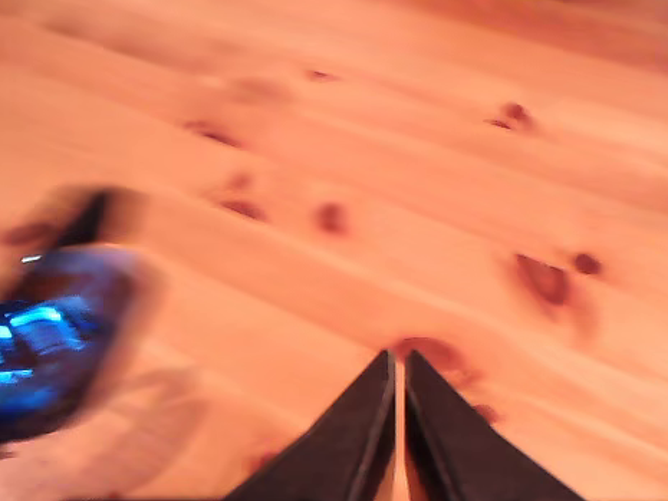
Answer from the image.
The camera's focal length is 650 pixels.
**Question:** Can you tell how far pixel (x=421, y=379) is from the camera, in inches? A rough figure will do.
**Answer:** 5

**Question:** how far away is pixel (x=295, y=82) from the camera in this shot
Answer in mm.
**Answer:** 488

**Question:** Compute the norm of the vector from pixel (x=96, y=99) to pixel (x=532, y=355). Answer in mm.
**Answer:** 368

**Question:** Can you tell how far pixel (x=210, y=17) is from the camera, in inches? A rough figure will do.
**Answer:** 22

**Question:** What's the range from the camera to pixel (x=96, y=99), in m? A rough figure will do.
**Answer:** 0.50

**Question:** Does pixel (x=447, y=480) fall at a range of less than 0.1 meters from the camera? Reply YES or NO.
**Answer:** YES.

